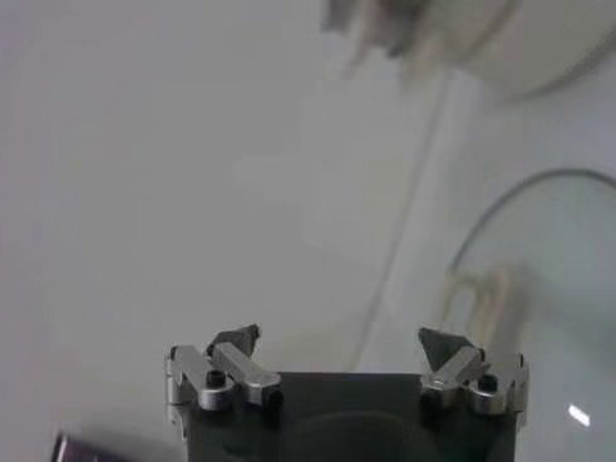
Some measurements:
Measured from the camera, the spot at (158, 129) is 0.681 m away.
The spot at (45, 315) is at a depth of 0.707 m.
Along the camera's viewing axis, the spot at (397, 73) is 0.682 m out.
The depth of the spot at (221, 74) is 0.674 m.
From the lens, the spot at (106, 332) is about 0.712 m away.
As far as I can tell, the spot at (371, 113) is 0.684 m from the camera.
The range from the camera to the spot at (399, 47) is 0.350 m.
